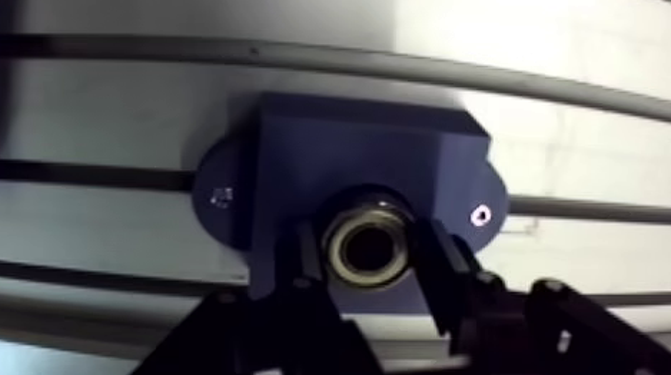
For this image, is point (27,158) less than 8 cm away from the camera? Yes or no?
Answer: no
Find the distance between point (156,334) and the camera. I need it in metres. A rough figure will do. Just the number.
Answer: 0.23
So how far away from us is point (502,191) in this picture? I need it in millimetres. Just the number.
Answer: 205
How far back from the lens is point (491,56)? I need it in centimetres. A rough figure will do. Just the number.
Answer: 19
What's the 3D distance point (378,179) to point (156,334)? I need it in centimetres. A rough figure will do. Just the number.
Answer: 13
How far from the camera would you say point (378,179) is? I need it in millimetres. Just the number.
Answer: 177
